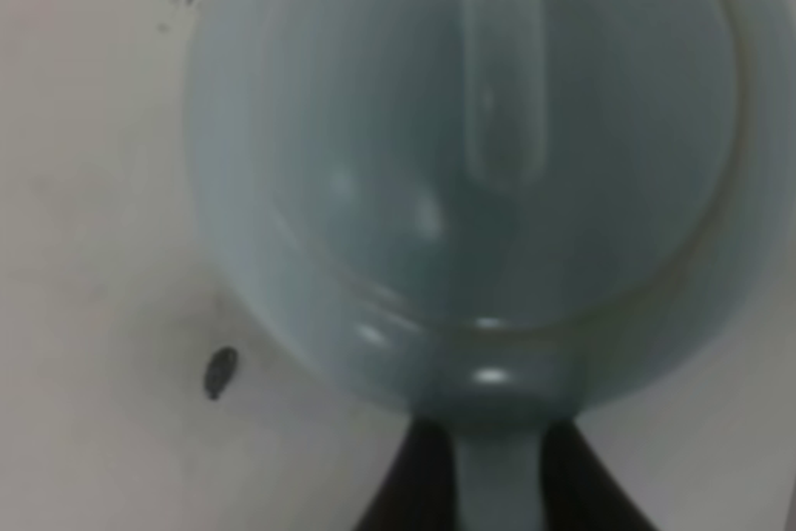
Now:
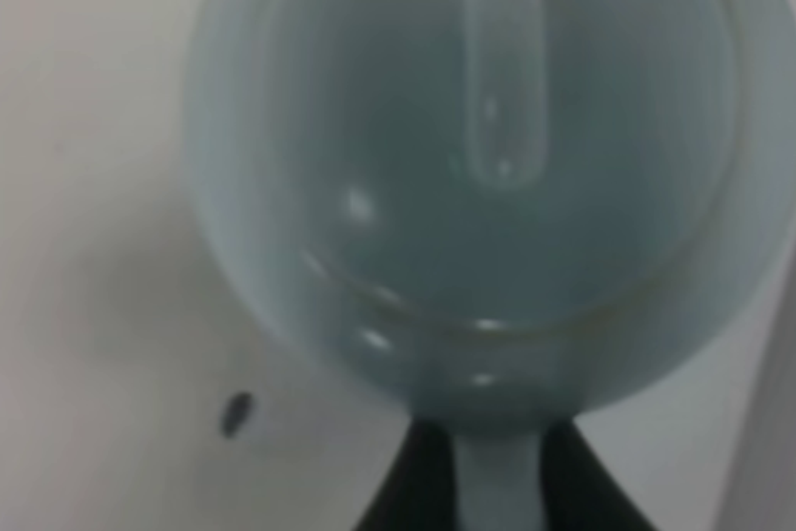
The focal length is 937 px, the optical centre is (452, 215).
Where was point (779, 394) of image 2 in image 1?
out of view
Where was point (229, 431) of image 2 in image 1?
[212, 392]
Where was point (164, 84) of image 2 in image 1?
out of view
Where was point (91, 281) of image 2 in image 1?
[53, 208]
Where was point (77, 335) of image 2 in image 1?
[40, 269]
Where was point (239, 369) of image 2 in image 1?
[222, 321]
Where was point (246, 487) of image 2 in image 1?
[237, 459]
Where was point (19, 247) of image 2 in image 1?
out of view
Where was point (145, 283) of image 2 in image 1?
[112, 214]
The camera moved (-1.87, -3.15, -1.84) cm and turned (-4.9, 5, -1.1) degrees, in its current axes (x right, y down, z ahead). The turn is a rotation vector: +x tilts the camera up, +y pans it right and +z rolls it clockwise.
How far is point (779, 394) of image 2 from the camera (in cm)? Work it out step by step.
In image 1: out of view, so can't triangulate
Depth by eye ≈ 35.8 cm
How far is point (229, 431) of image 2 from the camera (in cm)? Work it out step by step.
In image 1: (212, 392)
Lens distortion: small
With the camera's turn undone = (212, 392) rotated by (4.9, -5, 1.1) degrees = (124, 308)
Disparity in y = 308 - 431 = -123 px
Pixels from centre = 308 - 215 = 93 px
Depth = (focal length × move down - pixels from centre × move ahead) / disparity = (937 × (-3.15) - 93 × (-1.84)) / (-123) = (-2951.55 - (-171.12)) / (-123) = -2780.43 / (-123) = 22.6 cm
